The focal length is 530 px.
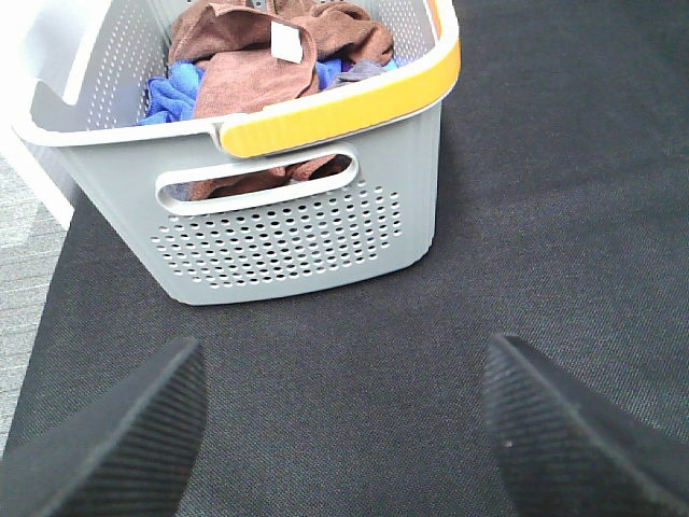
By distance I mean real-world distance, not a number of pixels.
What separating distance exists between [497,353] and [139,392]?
0.070 metres

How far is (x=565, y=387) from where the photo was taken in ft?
0.305

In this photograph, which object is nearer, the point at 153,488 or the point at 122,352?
the point at 153,488

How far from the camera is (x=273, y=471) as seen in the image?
0.352 metres

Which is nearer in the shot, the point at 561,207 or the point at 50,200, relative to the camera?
the point at 561,207

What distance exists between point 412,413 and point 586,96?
1.232 feet

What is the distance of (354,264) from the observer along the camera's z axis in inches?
16.12

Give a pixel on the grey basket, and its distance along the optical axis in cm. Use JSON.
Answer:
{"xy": [303, 226], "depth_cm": 36.4}

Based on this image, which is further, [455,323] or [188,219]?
[455,323]

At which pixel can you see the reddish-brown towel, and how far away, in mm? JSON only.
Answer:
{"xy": [259, 65], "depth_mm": 472}

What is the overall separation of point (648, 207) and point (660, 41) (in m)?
0.250

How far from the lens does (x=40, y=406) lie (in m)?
0.404

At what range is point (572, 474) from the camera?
8.2cm

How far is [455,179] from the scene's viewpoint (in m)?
0.496

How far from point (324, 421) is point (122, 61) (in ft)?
1.160

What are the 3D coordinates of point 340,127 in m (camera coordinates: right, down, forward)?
(-0.001, -0.059, 0.291)

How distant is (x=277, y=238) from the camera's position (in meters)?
0.370

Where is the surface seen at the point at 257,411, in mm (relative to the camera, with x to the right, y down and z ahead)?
(-60, 126, 379)

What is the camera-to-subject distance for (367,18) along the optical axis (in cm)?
55.3
